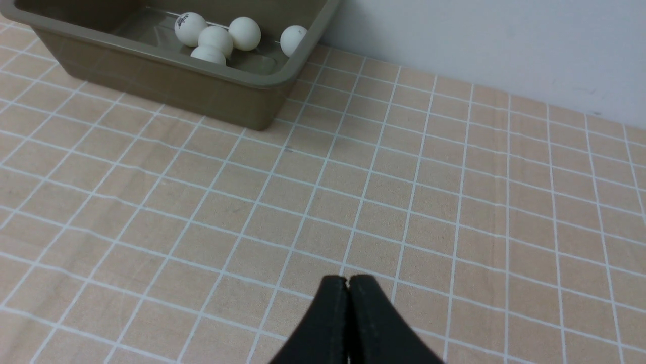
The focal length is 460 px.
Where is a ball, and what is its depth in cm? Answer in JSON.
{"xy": [243, 28], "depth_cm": 55.5}
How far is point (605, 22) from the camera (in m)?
0.496
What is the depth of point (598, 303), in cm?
40.3
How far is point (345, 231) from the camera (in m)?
0.423
